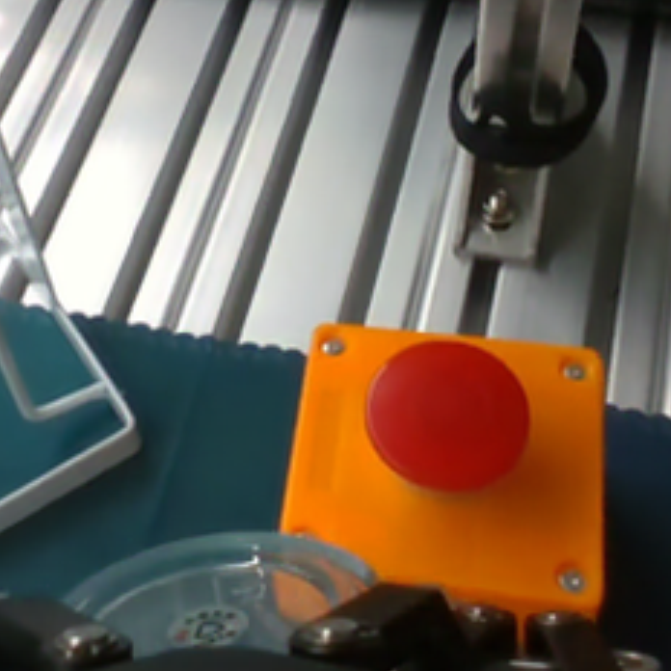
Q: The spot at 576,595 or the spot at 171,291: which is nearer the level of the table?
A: spot at 171,291
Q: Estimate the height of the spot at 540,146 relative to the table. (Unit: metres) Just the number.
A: 0.035
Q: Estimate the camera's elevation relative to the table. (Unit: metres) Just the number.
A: 0.365
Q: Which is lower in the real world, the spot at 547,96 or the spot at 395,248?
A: spot at 395,248
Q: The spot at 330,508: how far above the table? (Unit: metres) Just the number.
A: 0.062
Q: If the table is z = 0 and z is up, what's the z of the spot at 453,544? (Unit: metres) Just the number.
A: 0.063
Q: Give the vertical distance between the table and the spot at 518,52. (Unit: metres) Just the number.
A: 0.063
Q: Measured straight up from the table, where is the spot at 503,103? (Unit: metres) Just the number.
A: 0.044
